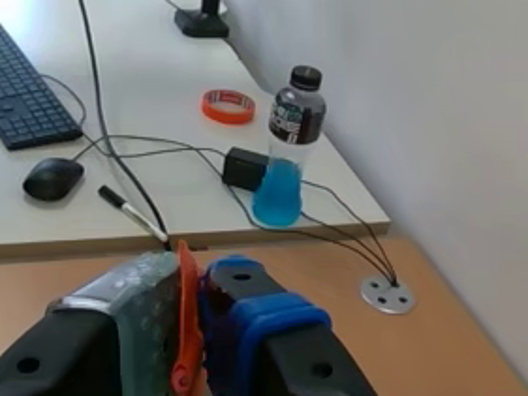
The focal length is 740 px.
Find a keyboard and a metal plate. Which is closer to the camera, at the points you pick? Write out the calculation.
Keyboard: pixel (14, 92), depth ≈ 115.8 cm
Metal plate: pixel (393, 299), depth ≈ 96.1 cm
Comparison: 96.1 < 115.8
Answer: metal plate
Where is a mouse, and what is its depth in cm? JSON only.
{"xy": [55, 177], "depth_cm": 98.5}
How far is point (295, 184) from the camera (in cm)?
101.8
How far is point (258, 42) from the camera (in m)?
1.52
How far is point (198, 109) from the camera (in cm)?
125.0
